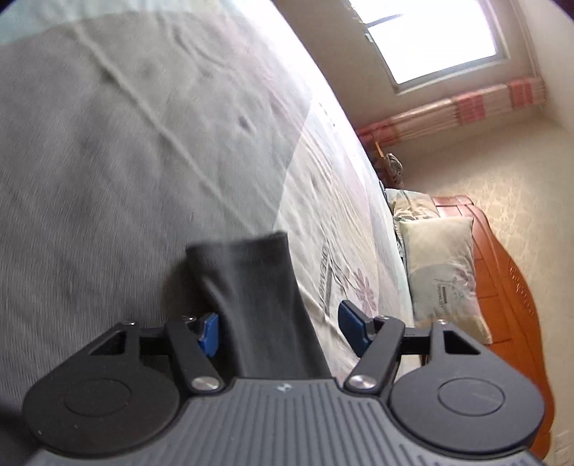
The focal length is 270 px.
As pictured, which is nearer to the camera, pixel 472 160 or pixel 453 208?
pixel 453 208

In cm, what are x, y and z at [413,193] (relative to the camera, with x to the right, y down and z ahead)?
(84.3, -32.1, 158.5)

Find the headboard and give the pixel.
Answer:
(502, 286)

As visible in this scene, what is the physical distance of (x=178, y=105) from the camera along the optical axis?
0.526 feet

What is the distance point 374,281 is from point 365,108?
2090 millimetres

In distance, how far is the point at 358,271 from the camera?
438 mm

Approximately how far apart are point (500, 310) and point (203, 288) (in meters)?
1.393

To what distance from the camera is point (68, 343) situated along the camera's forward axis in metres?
0.070

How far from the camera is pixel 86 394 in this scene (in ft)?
0.147

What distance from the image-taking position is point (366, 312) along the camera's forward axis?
1.374 ft

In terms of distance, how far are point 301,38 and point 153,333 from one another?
2.337 meters

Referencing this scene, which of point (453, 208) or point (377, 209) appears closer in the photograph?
point (377, 209)

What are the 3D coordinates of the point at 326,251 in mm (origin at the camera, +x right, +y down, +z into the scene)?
(50, 11, 318)

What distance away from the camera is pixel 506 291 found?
3.292 feet

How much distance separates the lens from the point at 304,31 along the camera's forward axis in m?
1.656

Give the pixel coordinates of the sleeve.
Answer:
[250,286]

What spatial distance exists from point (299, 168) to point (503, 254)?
1.508 metres

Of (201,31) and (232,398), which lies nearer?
(232,398)

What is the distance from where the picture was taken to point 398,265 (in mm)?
914
